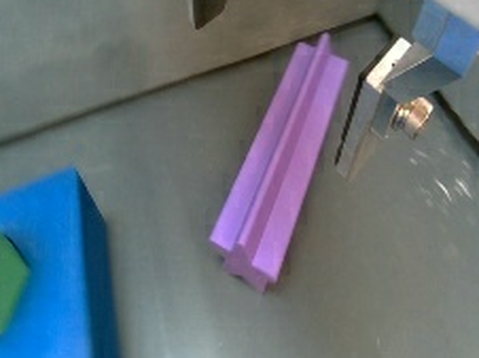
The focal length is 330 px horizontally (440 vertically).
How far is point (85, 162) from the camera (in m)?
0.25
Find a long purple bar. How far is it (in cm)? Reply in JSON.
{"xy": [253, 231], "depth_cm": 18.6}
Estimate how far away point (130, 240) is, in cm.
22.3
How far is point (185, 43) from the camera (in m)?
0.28
